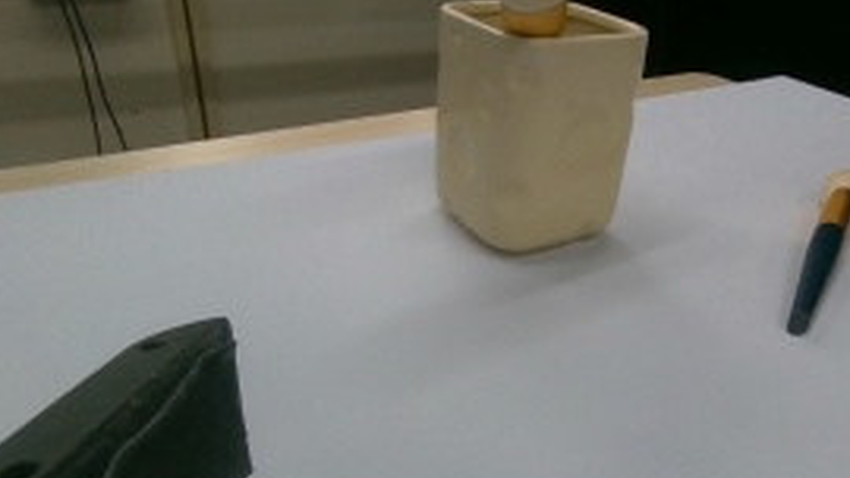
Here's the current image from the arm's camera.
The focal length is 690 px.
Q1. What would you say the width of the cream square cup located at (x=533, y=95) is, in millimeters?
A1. about 96 millimeters

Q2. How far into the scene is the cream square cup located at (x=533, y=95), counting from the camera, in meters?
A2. about 0.300 meters

